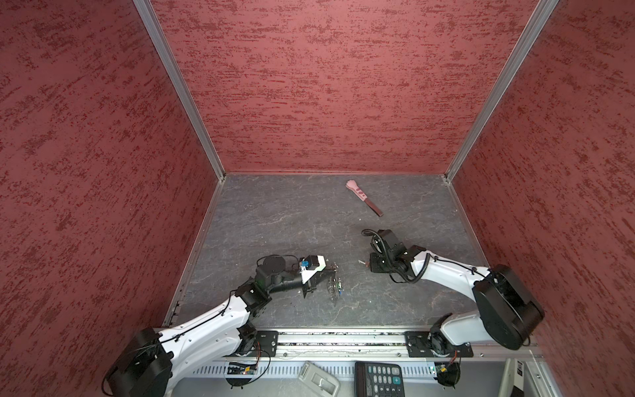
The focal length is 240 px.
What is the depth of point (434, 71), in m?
0.874
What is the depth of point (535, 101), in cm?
77.3
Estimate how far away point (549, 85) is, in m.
0.725
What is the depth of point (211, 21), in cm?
76.0
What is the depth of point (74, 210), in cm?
53.7
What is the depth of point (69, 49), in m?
0.526
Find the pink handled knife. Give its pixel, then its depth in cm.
(351, 184), 115.5 cm
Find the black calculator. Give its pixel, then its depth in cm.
(371, 379), 67.6 cm
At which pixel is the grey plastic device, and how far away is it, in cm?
(323, 382), 68.1 cm
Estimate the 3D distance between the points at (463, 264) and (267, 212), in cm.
79.7
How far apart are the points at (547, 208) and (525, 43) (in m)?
0.544
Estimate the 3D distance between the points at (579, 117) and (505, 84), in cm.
32.4
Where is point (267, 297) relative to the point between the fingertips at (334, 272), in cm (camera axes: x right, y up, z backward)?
-17.6, -3.5, 10.0
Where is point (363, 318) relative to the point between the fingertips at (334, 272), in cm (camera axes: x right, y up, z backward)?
10.1, -18.1, -8.1
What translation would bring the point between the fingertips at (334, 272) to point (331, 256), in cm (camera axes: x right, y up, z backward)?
-0.3, -0.9, -22.4
